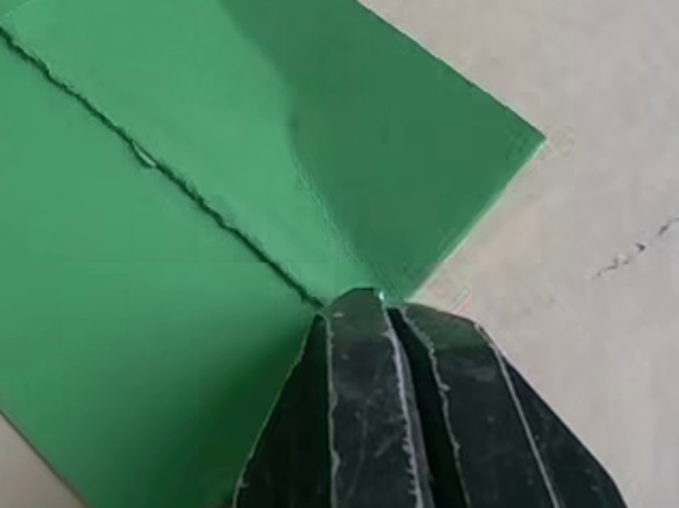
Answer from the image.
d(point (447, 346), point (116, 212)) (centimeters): 5.4
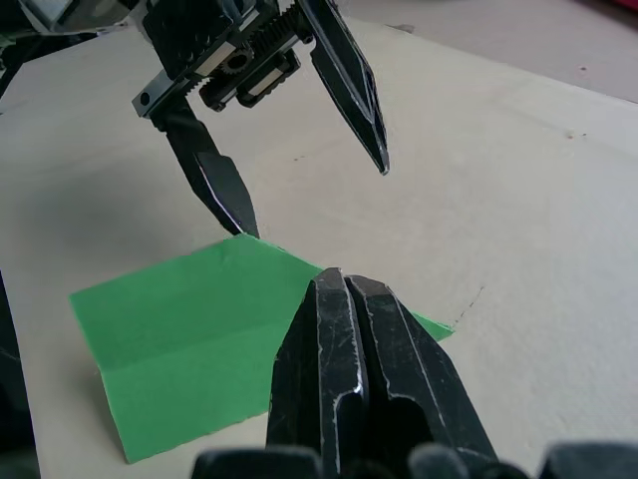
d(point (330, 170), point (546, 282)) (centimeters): 14.0
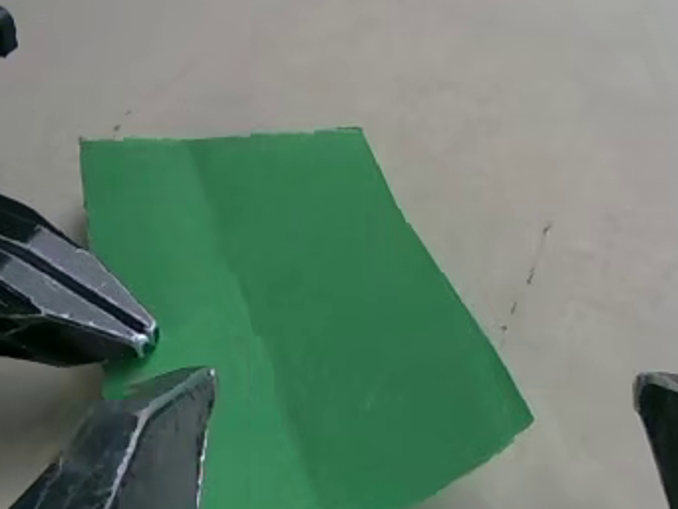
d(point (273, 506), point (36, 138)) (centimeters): 18.0
